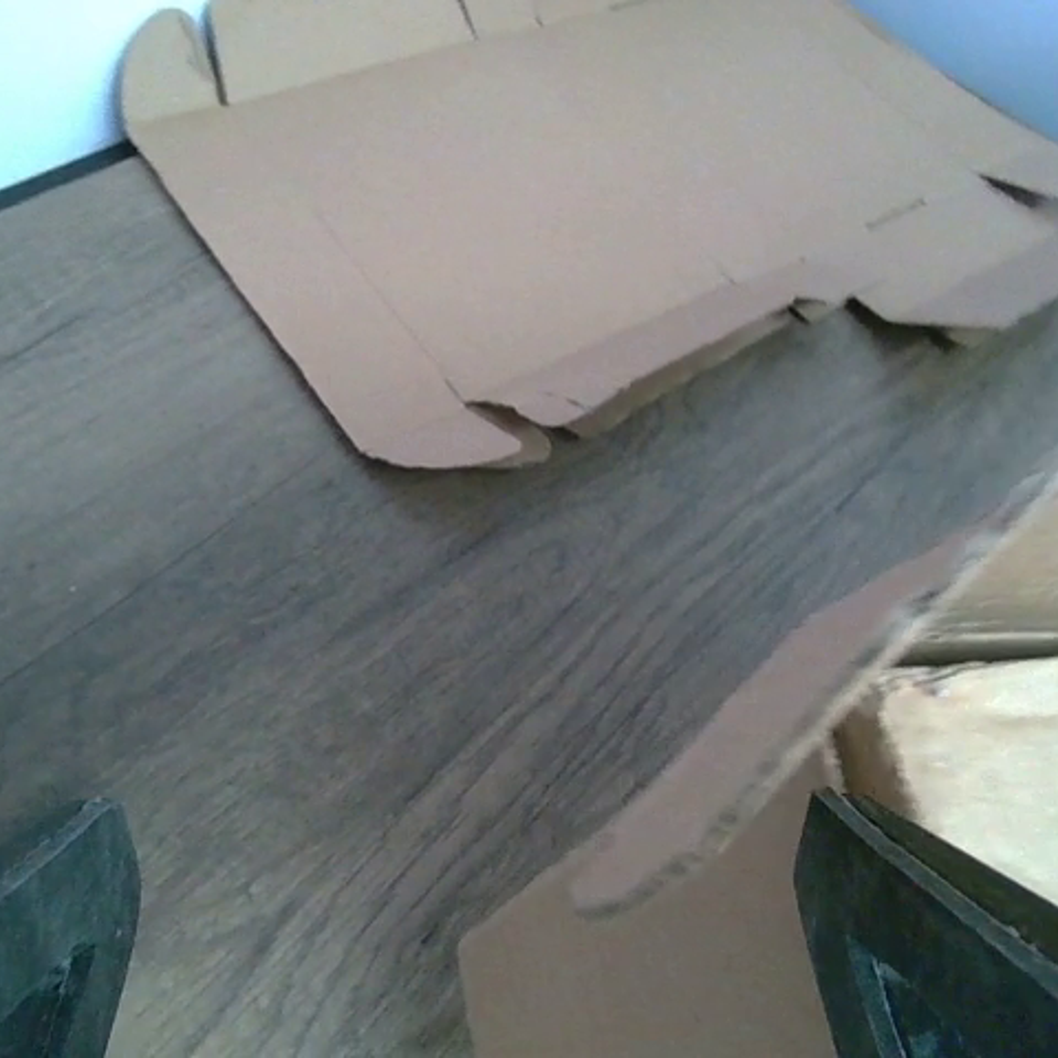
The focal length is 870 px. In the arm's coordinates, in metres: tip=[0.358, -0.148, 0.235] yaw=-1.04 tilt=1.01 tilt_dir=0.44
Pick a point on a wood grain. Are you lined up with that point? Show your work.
Wood grain: at (73, 552)
Spot straight below the gripper: (379, 1009)
Error right in the picture ≈ -0.131 m
Error up in the picture ≈ 0.164 m
Picture right, in the arm's axes = (cos(yaw), sin(yaw)) = (cos(-1.04), sin(-1.04)) = (0.506, -0.862)
Picture up, in the arm's axes = (-sin(yaw), cos(yaw)) = (0.862, 0.506)
Move = error right × picture right + error up × picture up = -0.131 × (0.506, -0.862) + 0.164 × (0.862, 0.506) = (0.075, 0.196) m
Target = tip + move = (0.358, -0.148) + (0.075, 0.196) = (0.433, 0.048) m
Distance to move = √(0.075² + 0.196²) = 0.210 m
Lined up (within 0.02 m)? 0.210 ≥ 0.02, so no
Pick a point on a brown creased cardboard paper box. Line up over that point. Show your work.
Brown creased cardboard paper box: at (501, 219)
Spot straight below the gripper: (379, 1009)
Error right in the picture ≈ 0.052 m
Error up in the picture ≈ 0.391 m
Picture right, in the arm's axes = (cos(yaw), sin(yaw)) = (cos(-1.04), sin(-1.04)) = (0.506, -0.862)
Picture up, in the arm's axes = (-sin(yaw), cos(yaw)) = (0.862, 0.506)
Move = error right × picture right + error up × picture up = 0.052 × (0.506, -0.862) + 0.391 × (0.862, 0.506) = (0.363, 0.153) m
Target = tip + move = (0.358, -0.148) + (0.363, 0.153) = (0.721, 0.005) m
Distance to move = √(0.363² + 0.153²) = 0.394 m
Lined up already (within 0.02 m)? 0.394 ≥ 0.02, so no
